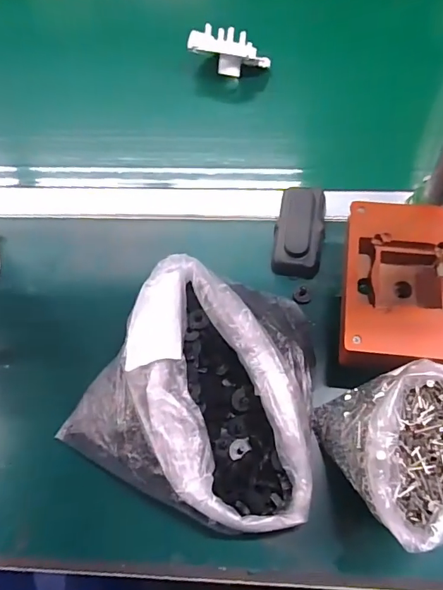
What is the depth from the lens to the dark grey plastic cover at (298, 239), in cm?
48.5
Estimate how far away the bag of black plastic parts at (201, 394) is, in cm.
38.9
